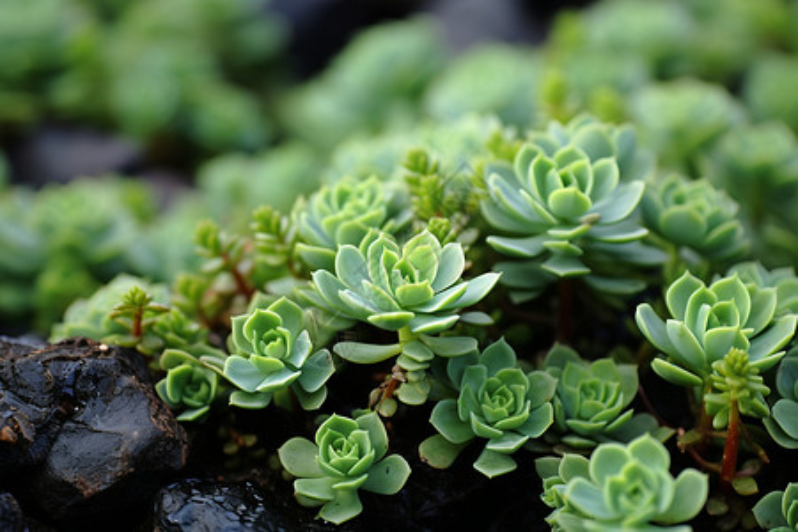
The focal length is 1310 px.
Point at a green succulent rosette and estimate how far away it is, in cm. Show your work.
Pixel: (403, 284)
Edge pixels: (314, 281), (492, 288)
Apparent size = √((492 - 314)² + (288 - 281)²) = 178 px
True size ≈ 5.3 cm
Depth = focal length · true size / apparent size = 1310 · 5.3 / 178 = 39.0 cm
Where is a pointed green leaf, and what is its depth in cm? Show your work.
Pixel: (366, 352)
Edge pixels: (334, 350), (399, 352)
Apparent size = √((399 - 334)² + (352 - 350)²) = 65 px
True size ≈ 2.0 cm
Depth = focal length · true size / apparent size = 1310 · 2.0 / 65 = 40.3 cm
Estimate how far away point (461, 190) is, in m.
0.448
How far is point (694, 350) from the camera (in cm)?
38.5
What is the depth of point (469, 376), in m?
0.401
